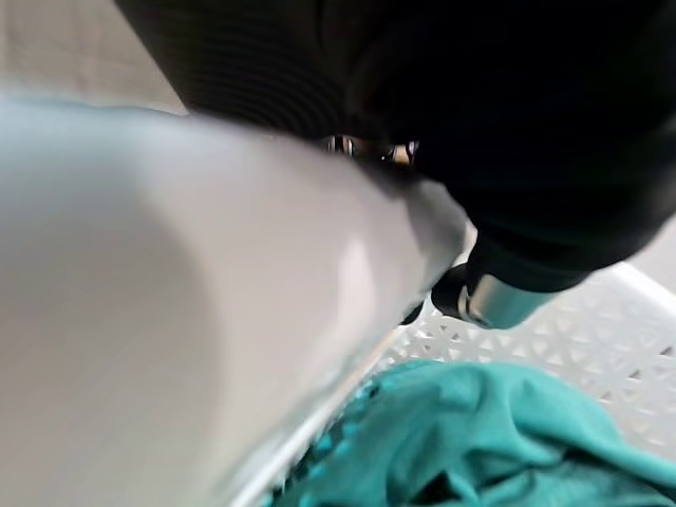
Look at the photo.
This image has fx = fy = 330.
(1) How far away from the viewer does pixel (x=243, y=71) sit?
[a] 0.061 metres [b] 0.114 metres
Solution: a
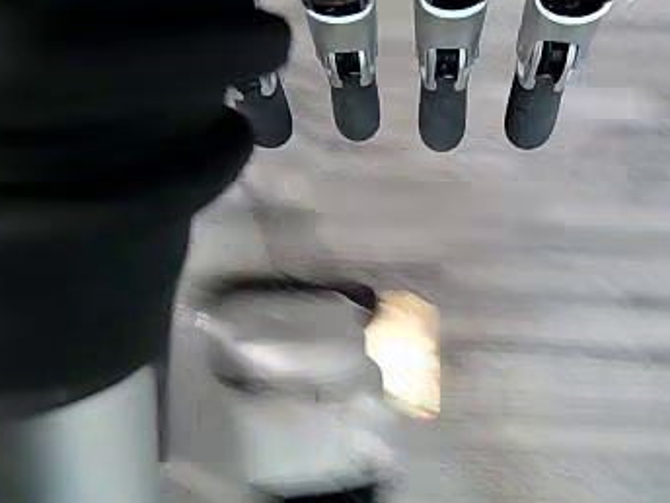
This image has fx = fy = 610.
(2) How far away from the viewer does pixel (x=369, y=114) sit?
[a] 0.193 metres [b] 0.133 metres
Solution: a
